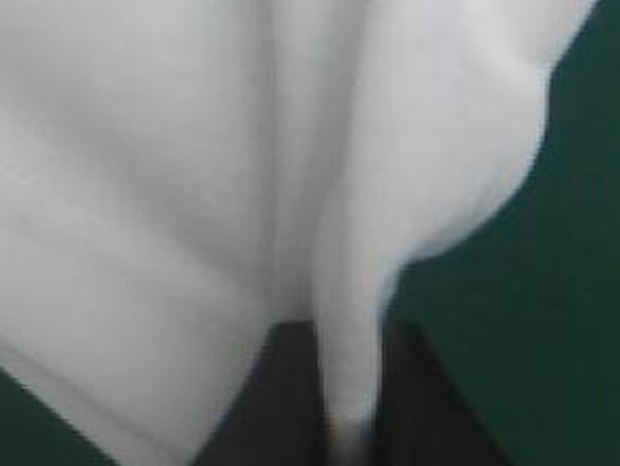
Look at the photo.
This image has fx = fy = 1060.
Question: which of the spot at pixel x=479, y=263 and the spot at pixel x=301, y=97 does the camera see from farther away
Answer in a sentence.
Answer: The spot at pixel x=479, y=263 lies farther out.

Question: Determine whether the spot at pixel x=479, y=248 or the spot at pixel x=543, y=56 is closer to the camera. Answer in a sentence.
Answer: The spot at pixel x=543, y=56 is in front.

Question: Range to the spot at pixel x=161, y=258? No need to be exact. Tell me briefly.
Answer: Depth: 16 centimetres.

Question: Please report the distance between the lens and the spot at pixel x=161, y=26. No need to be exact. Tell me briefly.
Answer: 15 centimetres.

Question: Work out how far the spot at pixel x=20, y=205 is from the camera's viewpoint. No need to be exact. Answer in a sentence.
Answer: The depth is 16 centimetres.

